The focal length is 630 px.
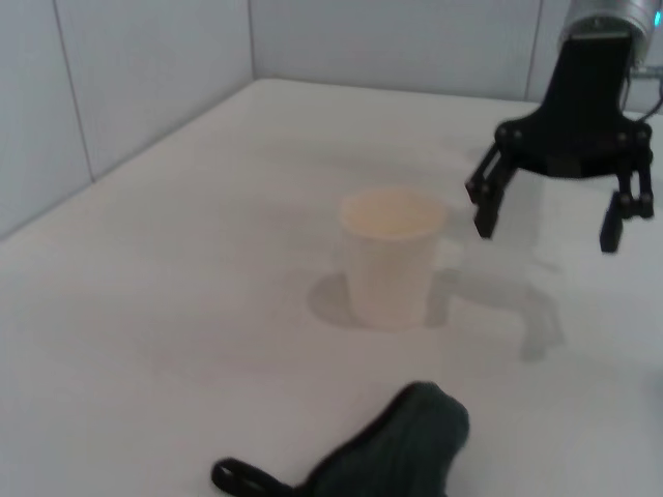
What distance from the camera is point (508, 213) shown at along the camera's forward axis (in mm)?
571

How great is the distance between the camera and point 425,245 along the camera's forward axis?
0.394 meters

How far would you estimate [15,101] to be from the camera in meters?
0.508

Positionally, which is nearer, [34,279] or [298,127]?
[34,279]

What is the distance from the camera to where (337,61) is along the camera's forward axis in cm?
86.7

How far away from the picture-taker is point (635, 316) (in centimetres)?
44.3

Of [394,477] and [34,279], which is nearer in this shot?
[394,477]

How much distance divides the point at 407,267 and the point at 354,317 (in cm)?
6.4

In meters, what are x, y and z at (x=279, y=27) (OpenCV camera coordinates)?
(-0.062, -0.305, 0.864)

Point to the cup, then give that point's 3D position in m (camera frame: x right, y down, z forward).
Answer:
(394,260), at (0.044, 0.006, 0.394)

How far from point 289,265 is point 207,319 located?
0.087 metres

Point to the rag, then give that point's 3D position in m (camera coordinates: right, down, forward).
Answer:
[399, 446], at (0.038, 0.099, 0.319)

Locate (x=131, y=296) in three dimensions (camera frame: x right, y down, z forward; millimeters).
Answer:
(-142, 33, 464)

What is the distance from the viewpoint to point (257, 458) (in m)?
0.339

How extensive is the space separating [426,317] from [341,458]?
14.7cm

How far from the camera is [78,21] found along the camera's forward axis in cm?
55.6

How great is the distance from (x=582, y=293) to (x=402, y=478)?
23.3 centimetres

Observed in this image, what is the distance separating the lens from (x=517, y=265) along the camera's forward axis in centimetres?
49.9

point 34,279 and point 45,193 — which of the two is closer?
point 34,279
